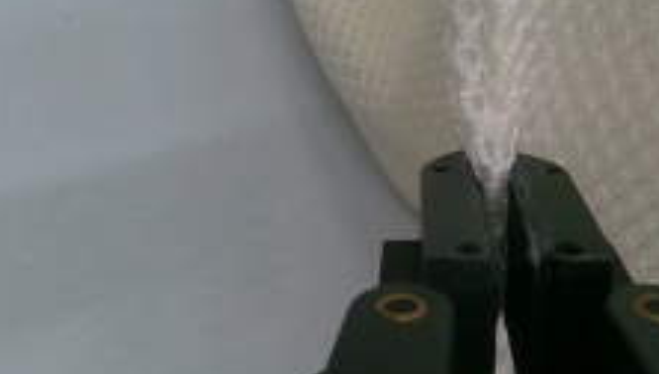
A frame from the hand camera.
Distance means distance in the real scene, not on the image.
what is distance between the point at column 4, row 336 and the point at column 529, row 167
Reply in plain English. The point at column 4, row 336 and the point at column 529, row 167 sit about 124 millimetres from each other.
Is the point at column 425, row 289 nearer to the camera than the point at column 46, row 212, or the other way round? Reply in plain English. Between the point at column 46, row 212 and the point at column 425, row 289, the one more in the foreground is the point at column 425, row 289.
For this image, is the point at column 485, row 90 less than 80 millimetres away from the camera? (yes/no) no
